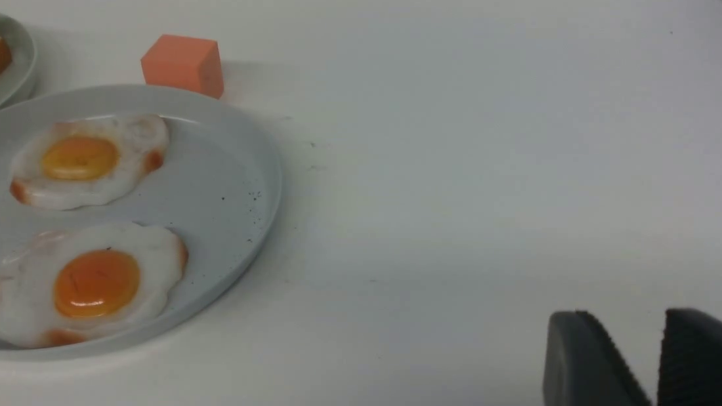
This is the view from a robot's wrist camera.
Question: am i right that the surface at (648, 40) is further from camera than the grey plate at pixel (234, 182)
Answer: yes

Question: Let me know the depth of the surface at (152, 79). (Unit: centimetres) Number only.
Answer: 36.8

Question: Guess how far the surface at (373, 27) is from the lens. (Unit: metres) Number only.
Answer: 0.475

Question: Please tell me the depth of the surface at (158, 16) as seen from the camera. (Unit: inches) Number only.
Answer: 18.8

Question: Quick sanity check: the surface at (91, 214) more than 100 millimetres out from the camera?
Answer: yes

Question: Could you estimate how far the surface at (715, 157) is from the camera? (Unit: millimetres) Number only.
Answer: 360

